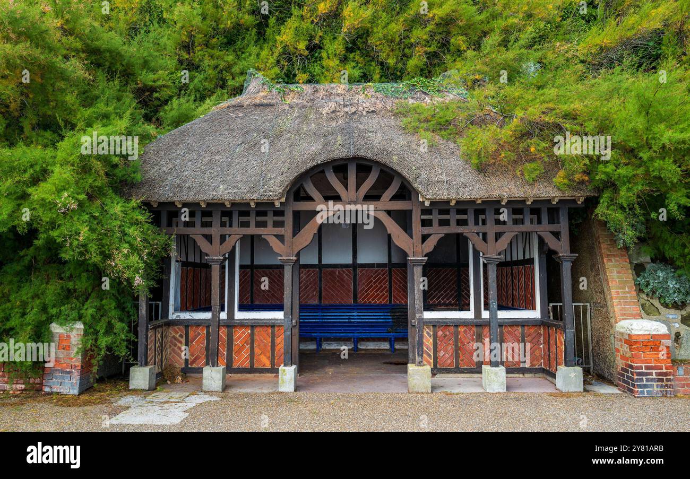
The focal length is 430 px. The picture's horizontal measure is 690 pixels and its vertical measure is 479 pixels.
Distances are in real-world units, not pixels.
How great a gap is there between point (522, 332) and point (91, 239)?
688cm

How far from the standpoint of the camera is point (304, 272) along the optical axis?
10.3 metres

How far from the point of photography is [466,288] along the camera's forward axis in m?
9.83

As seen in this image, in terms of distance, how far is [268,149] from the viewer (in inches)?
298

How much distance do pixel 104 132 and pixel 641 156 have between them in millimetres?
7528

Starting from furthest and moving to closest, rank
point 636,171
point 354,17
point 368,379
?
point 354,17 > point 368,379 > point 636,171

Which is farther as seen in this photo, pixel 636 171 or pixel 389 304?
pixel 389 304

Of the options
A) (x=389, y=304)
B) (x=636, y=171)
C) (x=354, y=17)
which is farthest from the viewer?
(x=354, y=17)

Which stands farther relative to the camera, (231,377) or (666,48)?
(666,48)

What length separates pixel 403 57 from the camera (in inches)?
639

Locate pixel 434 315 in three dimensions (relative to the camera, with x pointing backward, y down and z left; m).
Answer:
(-7.64, 1.34, -1.59)

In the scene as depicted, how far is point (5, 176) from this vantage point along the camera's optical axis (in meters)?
5.71

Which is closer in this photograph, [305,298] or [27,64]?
[27,64]

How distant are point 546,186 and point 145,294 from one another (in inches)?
251

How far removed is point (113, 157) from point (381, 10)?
43.6ft

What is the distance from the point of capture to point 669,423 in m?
5.04

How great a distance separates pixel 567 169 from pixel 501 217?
3.86 ft

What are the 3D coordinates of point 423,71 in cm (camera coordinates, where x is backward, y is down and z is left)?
(-1594, -622, -289)

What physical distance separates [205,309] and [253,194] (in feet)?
11.0

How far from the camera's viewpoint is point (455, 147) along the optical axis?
730 centimetres

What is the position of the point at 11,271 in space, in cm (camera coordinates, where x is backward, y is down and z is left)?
(-638, 47, 493)

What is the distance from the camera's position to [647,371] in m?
6.13

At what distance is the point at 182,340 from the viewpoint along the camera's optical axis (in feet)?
24.8
